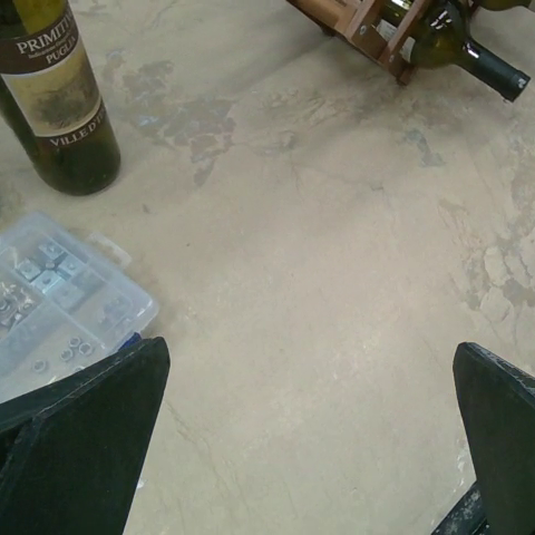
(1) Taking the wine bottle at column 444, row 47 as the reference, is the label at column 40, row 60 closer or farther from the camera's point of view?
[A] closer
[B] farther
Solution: [A] closer
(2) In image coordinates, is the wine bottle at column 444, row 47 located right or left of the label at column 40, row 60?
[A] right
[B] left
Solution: [A] right
